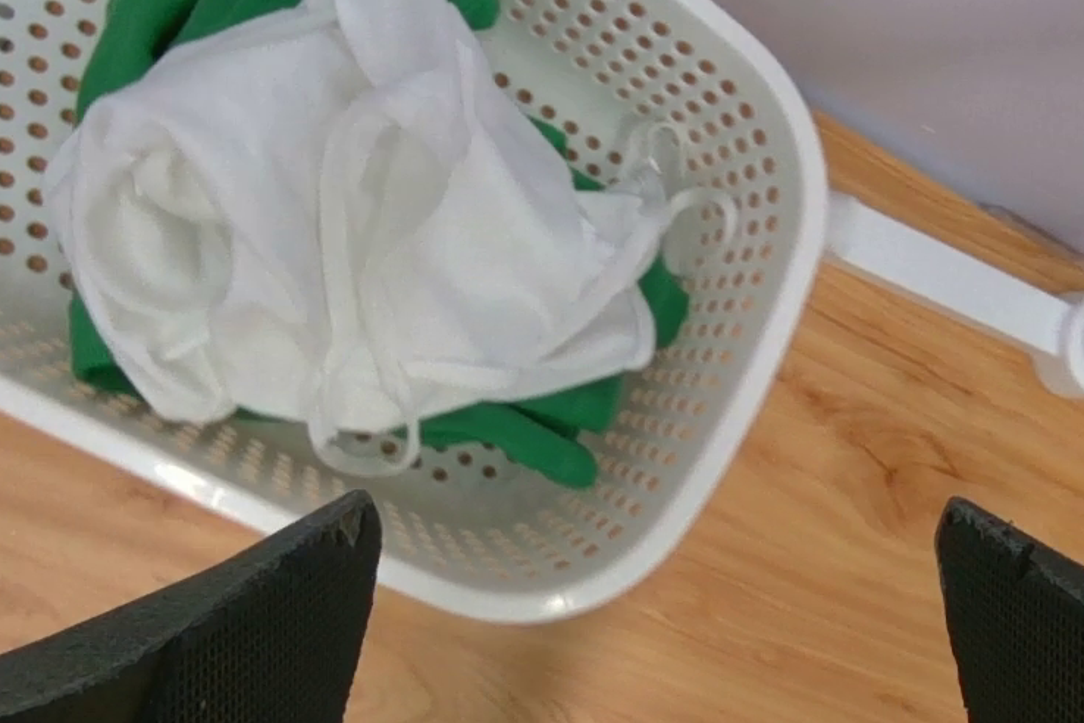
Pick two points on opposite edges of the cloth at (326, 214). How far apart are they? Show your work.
Real span ≈ 14.8 cm
Endpoints: (165, 55), (511, 398)
Span in the image = sqrt((511 - 165)^2 + (398 - 55)^2) = 487 px
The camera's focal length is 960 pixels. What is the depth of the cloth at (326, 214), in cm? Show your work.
Distance = focal length * real span / span in the image = 960 * 14.8 / 487 = 29.2 cm
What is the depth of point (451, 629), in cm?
40.5
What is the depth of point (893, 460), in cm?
49.0
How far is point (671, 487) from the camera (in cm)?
35.4
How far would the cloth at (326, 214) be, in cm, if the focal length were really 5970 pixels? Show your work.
Distance = focal length * real span / span in the image = 5970 * 14.8 / 487 = 181.4 cm
